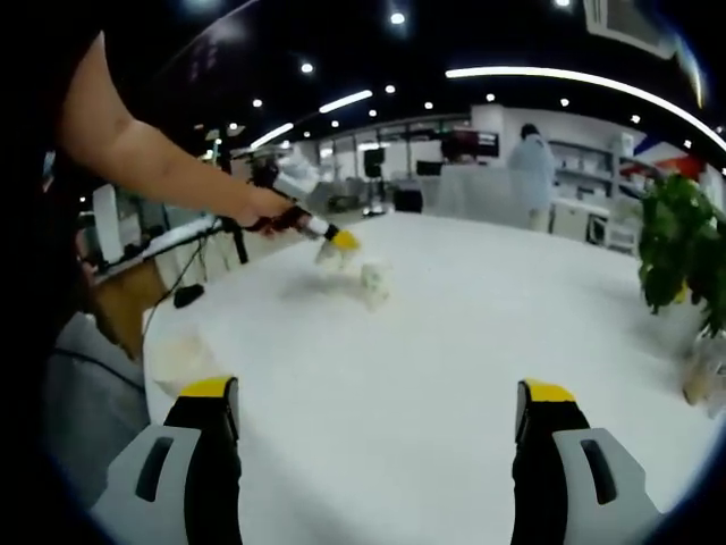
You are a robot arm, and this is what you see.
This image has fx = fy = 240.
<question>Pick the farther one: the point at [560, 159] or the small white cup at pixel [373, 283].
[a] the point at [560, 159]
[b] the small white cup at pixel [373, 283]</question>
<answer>a</answer>
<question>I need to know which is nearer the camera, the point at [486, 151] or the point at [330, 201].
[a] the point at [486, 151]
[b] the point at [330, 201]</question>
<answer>a</answer>
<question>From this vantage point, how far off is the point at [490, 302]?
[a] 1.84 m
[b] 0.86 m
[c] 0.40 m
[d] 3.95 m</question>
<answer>c</answer>
